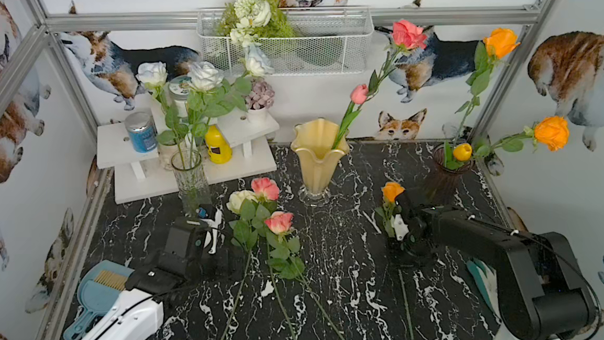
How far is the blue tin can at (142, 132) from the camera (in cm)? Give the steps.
Edge pixels: (136, 110), (148, 153)
Actual size ≈ 11.0 cm
Size in the image = √((148 - 136)² + (153 - 110)²) = 45 px
Focal length ≈ 390 px
Depth = focal length × actual size / size in the image = 390 × 11.0 / 45 = 95.3 cm
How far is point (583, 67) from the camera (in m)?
0.853
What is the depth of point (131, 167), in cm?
109.9
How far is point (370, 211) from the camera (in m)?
1.083
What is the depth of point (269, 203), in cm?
108.6
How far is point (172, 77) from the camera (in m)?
0.951
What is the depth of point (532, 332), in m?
0.487
